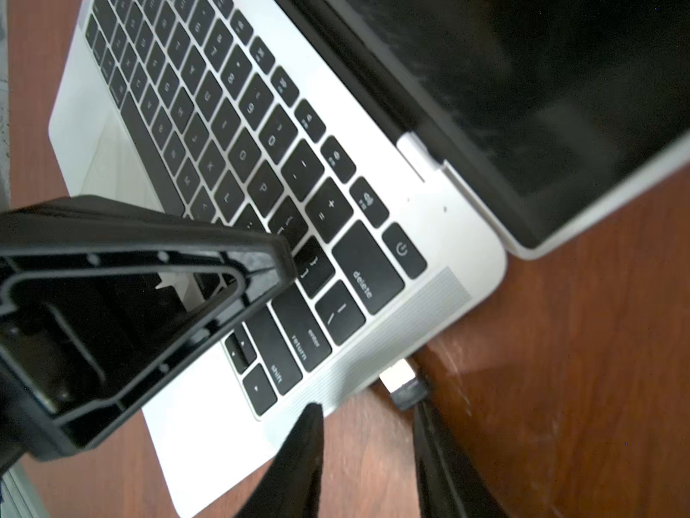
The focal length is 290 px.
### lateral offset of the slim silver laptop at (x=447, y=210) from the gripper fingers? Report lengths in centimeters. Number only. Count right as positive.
2.0

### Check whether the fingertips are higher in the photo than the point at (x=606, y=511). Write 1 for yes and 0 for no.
1

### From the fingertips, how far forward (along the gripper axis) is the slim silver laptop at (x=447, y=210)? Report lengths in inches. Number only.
0.8

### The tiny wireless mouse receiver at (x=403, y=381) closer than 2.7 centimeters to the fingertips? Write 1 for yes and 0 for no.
1

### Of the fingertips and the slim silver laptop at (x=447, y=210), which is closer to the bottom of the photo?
the fingertips

